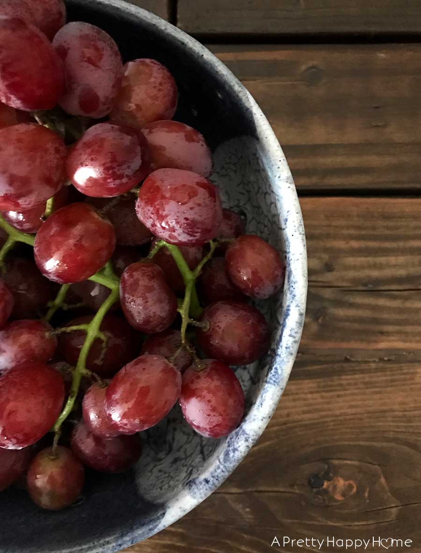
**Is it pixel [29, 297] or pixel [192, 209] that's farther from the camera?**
pixel [29, 297]

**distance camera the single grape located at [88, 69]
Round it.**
8 in

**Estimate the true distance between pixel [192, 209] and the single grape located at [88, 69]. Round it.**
2 in

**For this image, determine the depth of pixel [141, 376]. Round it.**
8 in

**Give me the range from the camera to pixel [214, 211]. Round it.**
8 in

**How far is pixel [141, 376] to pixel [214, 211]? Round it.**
2 in

